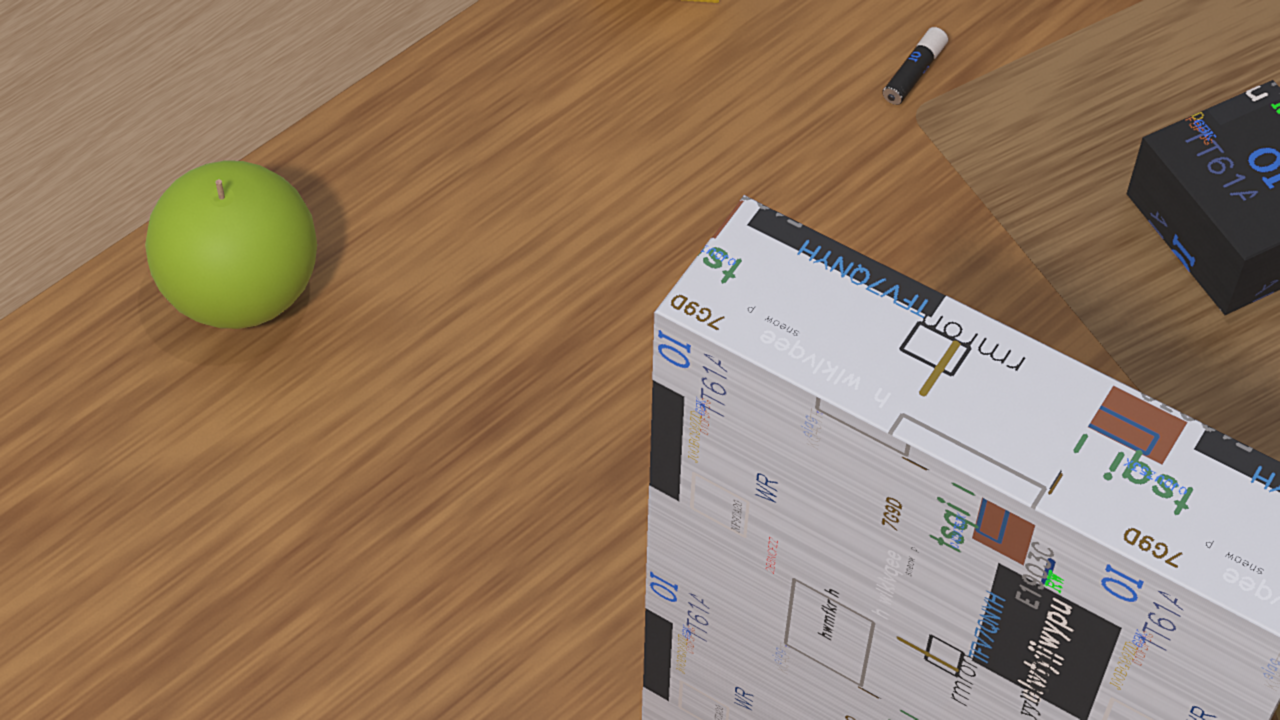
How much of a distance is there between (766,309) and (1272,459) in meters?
0.151

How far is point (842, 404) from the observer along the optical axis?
2.327ft

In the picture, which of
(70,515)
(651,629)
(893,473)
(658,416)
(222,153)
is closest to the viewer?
(893,473)

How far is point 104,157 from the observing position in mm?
1936

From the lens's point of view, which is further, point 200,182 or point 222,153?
point 222,153

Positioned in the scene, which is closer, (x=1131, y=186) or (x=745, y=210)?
(x=745, y=210)

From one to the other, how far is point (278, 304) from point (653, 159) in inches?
7.47

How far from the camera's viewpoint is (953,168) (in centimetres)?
111.5

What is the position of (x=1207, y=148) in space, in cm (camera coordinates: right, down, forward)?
(24.5, -9.1, 106.9)

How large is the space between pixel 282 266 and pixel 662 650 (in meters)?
0.245

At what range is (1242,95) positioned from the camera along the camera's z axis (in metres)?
1.085

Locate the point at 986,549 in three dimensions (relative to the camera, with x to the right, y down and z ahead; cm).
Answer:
(10.1, 5.5, 72.1)

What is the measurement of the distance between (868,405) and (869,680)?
0.149 meters

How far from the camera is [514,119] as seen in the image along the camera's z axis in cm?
112.7

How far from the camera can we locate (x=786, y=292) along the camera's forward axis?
73.1cm

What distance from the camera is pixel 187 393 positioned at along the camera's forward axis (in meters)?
1.042

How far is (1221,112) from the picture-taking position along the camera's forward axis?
3.543ft
